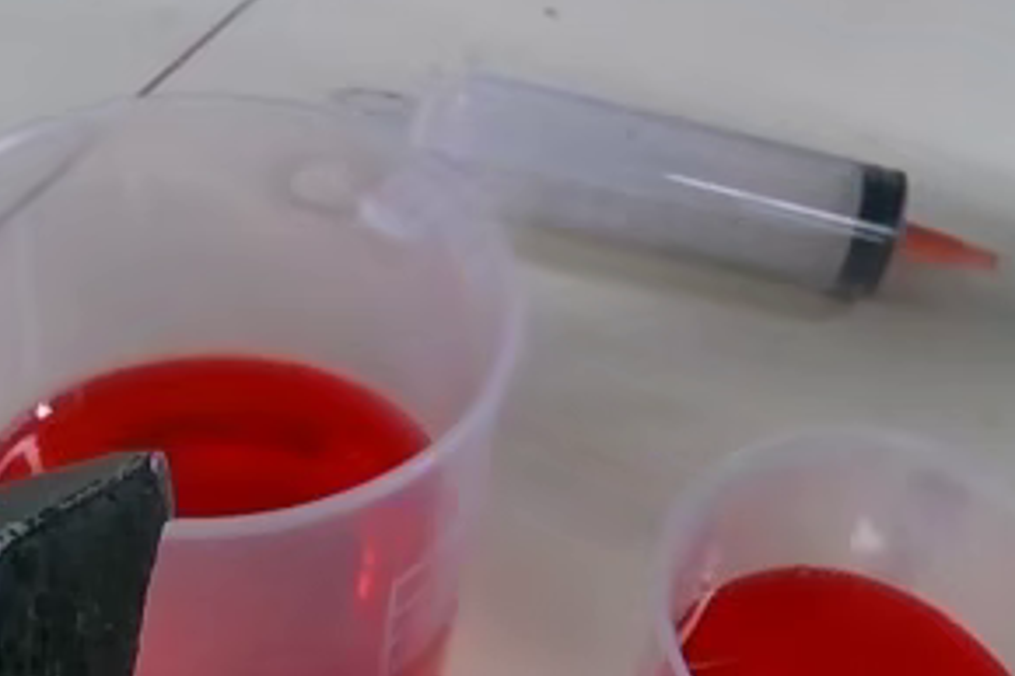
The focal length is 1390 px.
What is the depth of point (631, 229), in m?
0.371
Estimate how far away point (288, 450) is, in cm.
24.5
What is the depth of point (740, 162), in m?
0.371
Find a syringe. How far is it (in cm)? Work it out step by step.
Position in the image: (670, 187)
Opposite edges: (613, 245), (641, 111)
Size in pixels = √((641 - 613)² + (245 - 111)²) = 137 px
Physical size ≈ 3.8 cm
Distance = focal length × physical size / size in pixels = 1390 × 3.8 / 137 = 38.6 cm
